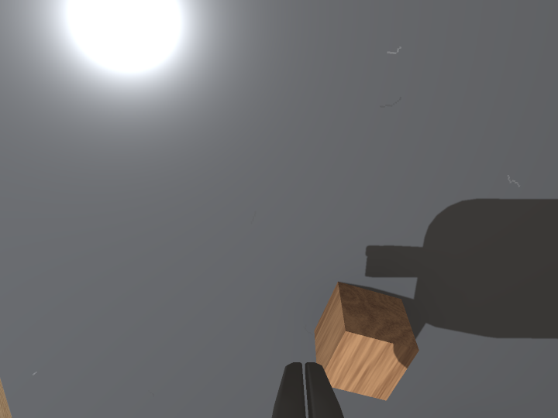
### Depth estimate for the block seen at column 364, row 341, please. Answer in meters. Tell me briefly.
It's roughly 0.195 m from the lens.

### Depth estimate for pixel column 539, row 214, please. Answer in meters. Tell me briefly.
It's roughly 0.203 m from the lens.

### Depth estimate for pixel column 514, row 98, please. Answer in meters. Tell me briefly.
It's roughly 0.178 m from the lens.

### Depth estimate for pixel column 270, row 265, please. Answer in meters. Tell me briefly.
It's roughly 0.220 m from the lens.

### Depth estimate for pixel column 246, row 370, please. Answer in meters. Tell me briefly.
It's roughly 0.256 m from the lens.

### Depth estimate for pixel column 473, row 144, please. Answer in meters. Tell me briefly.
It's roughly 0.187 m from the lens.

